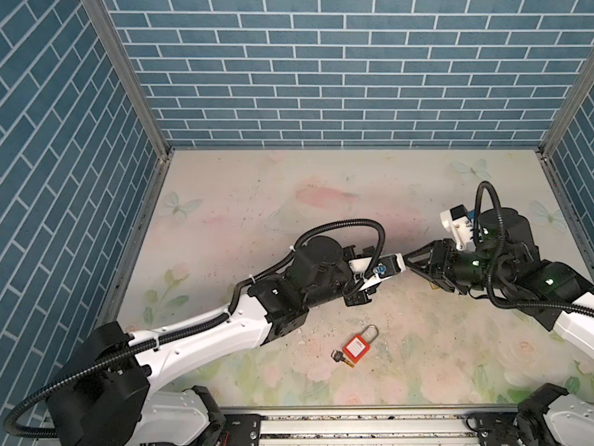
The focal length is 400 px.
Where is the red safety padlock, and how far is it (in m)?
(355, 350), 0.838 m
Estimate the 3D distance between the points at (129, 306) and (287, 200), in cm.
45.3
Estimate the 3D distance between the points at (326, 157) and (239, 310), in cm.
72.8
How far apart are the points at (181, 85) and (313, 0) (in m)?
0.439
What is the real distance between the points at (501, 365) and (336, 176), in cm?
62.7
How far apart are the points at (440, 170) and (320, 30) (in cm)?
52.6
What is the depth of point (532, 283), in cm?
54.7
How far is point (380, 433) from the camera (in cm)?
76.7
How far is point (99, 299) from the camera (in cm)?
95.9
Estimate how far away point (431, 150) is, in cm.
125.8
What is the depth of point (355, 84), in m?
1.091
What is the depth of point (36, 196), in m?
0.749
